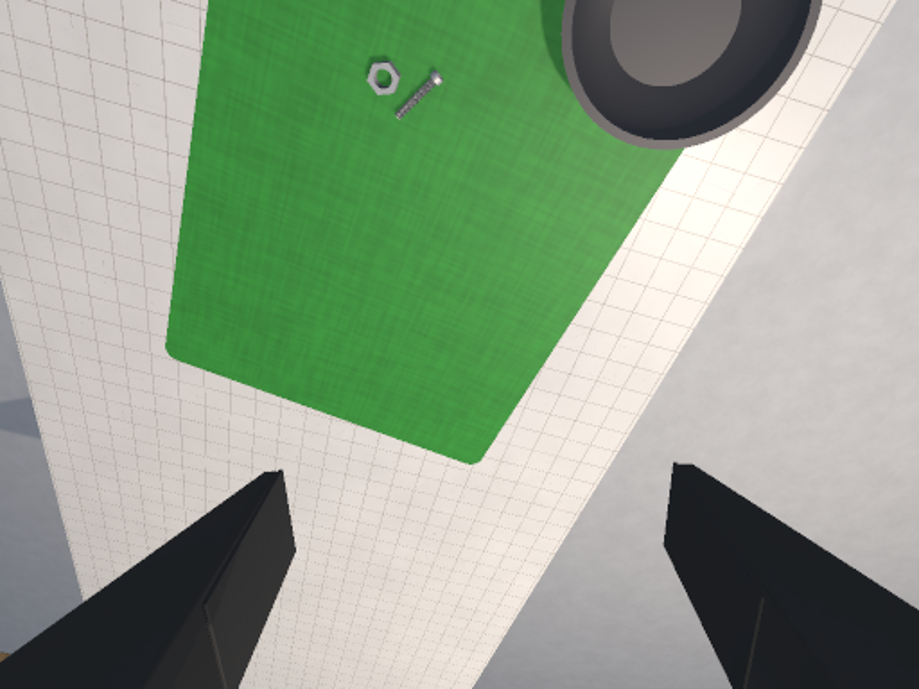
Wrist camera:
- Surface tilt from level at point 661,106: 38 deg
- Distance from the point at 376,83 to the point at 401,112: 2 centimetres
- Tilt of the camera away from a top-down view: 35 deg
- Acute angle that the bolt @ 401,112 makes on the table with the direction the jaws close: 40 deg
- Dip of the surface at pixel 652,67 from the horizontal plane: 0 deg
